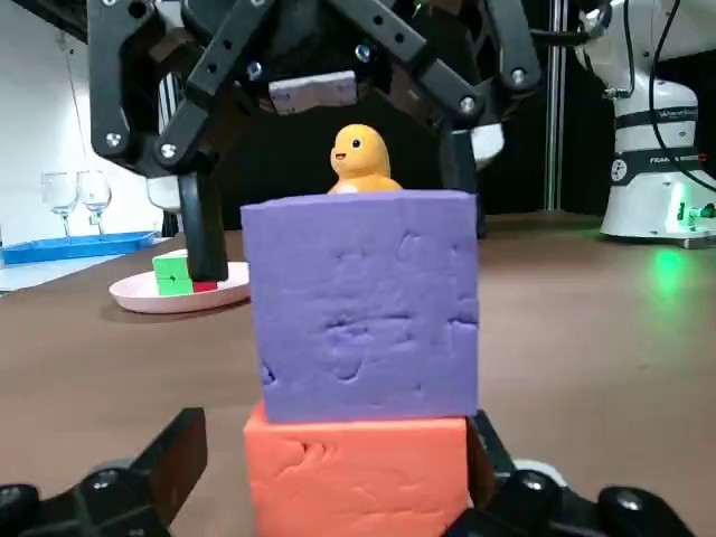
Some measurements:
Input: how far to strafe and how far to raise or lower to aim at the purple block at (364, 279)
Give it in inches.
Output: 0.4 in right, 2.2 in up
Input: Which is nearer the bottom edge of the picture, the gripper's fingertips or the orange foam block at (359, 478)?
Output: the orange foam block at (359, 478)
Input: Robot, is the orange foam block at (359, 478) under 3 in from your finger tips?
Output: yes
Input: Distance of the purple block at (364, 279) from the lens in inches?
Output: around 4.4 in
